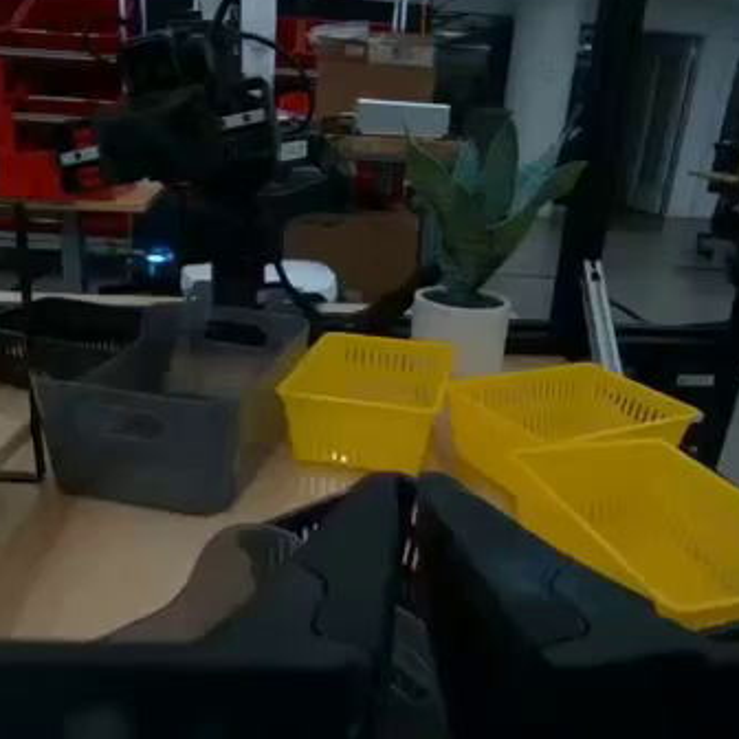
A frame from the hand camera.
Q: Give the distance from the end effector fingertips to the grey basket at column 166, row 423. Measure in mm.
A: ~346 mm.
Q: Along the viewing direction, how far away is the yellow basket at column 621, row 502 in mm?
A: ~471 mm.
Q: How much left-right adjustment before the fingers are lined up with the yellow basket at column 621, row 502 in mm?
A: Right: 168 mm.
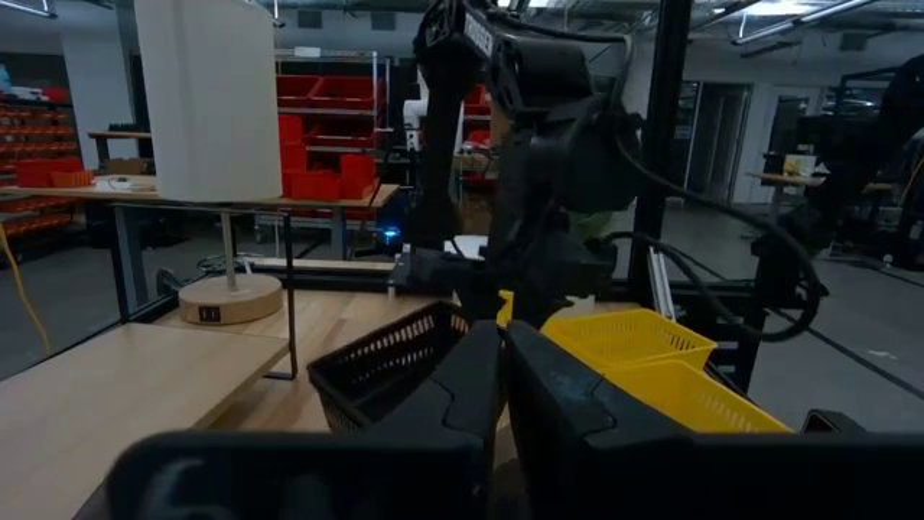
Q: Give the distance from the end effector fingertips to the yellow basket at column 669, row 384. Measure in mm.
A: ~411 mm.
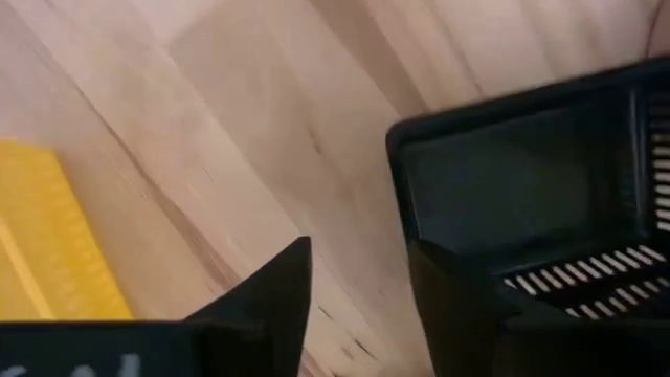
Q: Give the distance from the end effector fingertips to the yellow basket at column 59, row 286. Measure in mm.
A: ~134 mm.
